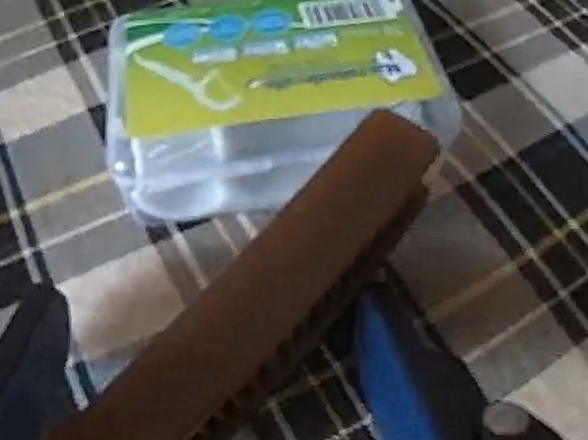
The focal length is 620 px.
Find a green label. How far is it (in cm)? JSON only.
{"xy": [325, 48], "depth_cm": 14.0}
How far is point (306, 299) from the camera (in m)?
0.101
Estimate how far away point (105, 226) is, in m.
0.146
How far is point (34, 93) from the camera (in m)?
0.177
